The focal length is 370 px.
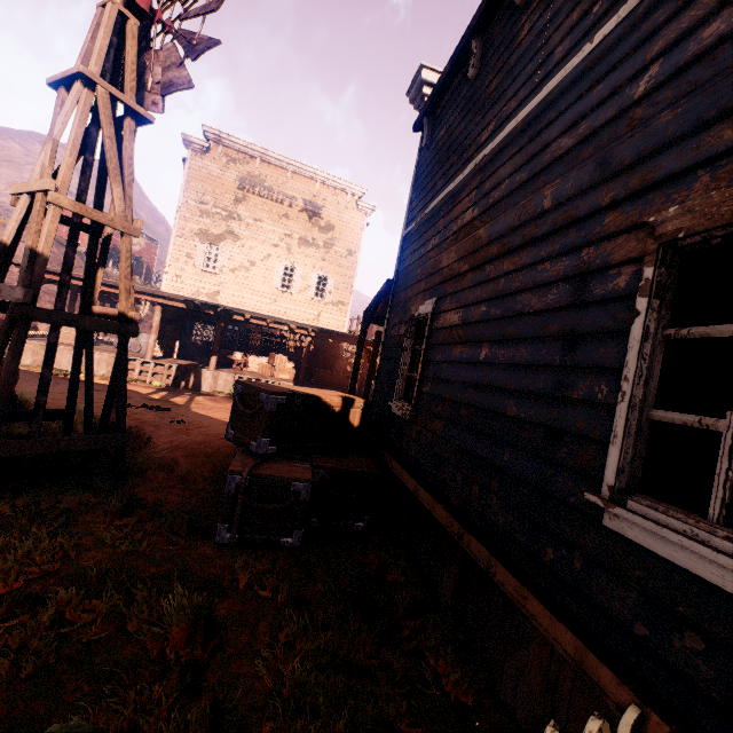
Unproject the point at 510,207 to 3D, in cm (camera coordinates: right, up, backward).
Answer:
(141, 156, -360)

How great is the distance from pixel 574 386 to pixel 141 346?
65.4 ft

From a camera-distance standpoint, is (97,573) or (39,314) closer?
(97,573)

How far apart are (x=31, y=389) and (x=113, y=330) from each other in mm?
7524

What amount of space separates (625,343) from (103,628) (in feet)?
14.1

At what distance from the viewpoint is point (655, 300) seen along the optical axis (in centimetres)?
196

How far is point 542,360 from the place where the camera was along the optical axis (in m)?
2.72

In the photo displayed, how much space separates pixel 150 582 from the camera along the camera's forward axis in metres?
3.40

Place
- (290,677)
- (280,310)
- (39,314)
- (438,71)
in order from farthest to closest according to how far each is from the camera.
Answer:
1. (280,310)
2. (438,71)
3. (39,314)
4. (290,677)

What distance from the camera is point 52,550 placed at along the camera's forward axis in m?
3.55

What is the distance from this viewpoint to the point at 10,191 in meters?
4.93

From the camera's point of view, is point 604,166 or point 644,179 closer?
point 644,179

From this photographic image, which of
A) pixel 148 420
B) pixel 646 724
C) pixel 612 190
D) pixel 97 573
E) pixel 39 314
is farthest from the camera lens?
pixel 148 420

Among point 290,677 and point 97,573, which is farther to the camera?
point 97,573

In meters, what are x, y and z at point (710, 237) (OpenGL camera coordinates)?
(1.65, 0.62, -1.76)

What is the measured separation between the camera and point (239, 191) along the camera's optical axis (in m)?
19.6

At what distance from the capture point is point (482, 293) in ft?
12.4

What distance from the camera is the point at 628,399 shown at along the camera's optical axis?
1960 millimetres

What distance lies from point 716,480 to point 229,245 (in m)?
21.2

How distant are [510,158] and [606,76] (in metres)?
1.16

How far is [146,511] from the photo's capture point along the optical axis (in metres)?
4.40

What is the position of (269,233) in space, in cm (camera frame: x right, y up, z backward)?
(-537, 740, -2033)

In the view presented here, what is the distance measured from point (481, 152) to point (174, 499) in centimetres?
610
